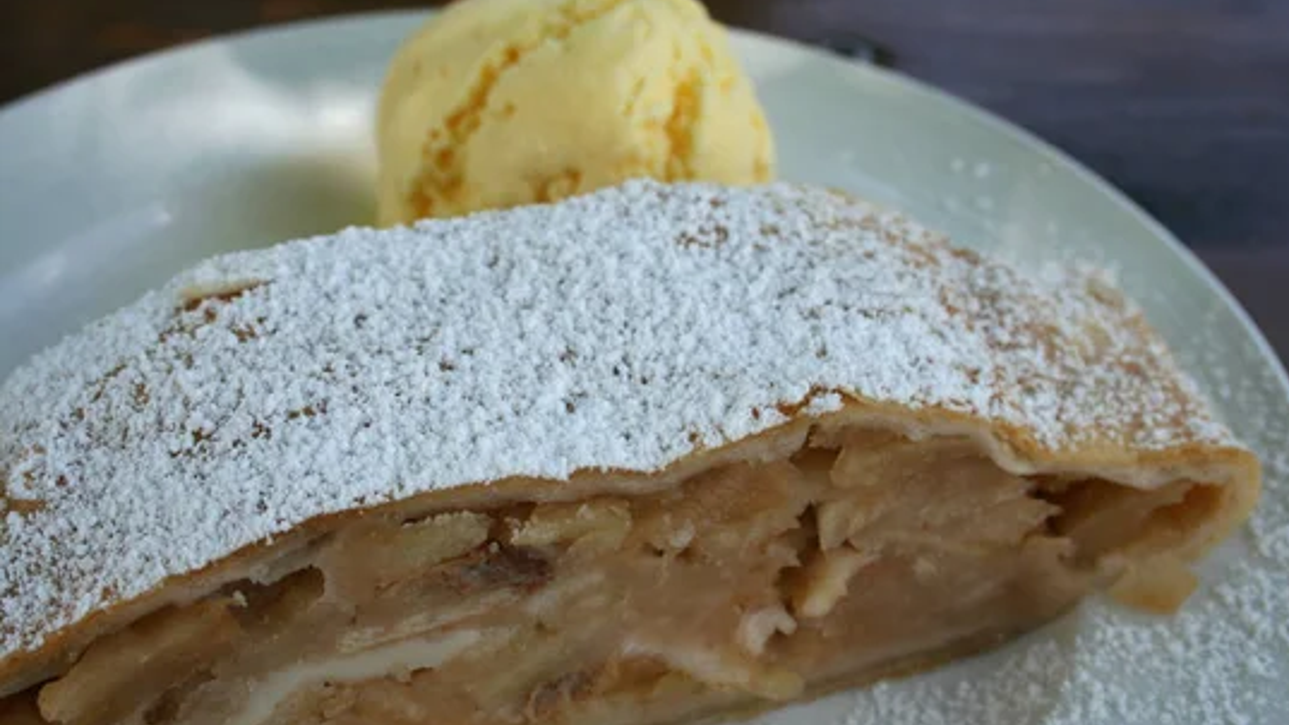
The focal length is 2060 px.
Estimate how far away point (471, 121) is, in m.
0.279
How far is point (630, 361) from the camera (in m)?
0.233
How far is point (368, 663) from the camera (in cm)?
23.5
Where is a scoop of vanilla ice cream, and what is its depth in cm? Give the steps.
Pixel: (565, 97)
Edges: (378, 121), (747, 78)
Apparent size = √((747 - 378)² + (121 - 78)²) = 371 px
Physical size ≈ 5.0 cm
Depth = focal length × physical size / apparent size = 2060 × 5.0 / 371 = 27.8 cm
